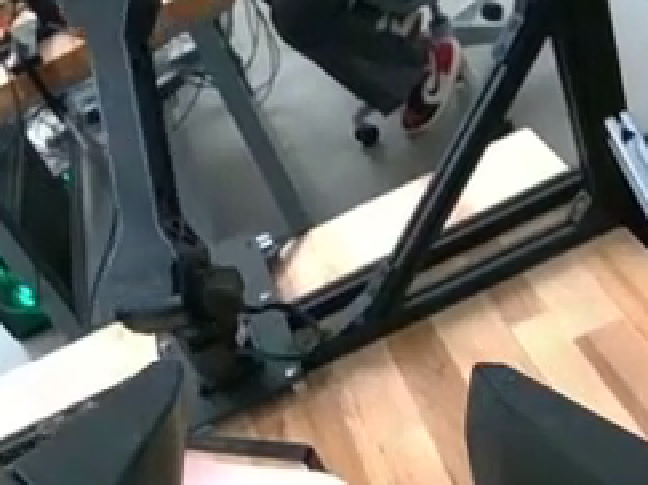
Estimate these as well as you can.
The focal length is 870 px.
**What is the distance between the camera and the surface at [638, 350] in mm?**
673

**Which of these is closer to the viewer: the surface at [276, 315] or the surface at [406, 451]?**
surface at [406, 451]

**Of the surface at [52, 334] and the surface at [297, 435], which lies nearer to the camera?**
surface at [297, 435]

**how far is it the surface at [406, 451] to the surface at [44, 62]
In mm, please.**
1286

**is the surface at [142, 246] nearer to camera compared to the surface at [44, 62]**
Yes.

